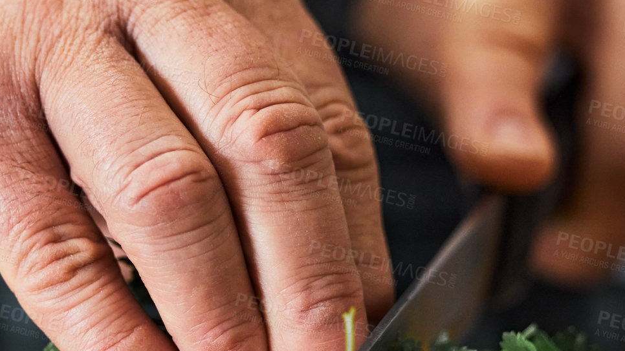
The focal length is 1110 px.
Operator: Which of the black knife handle or the knife is the shorter distance from the camera?
Robot: The knife.
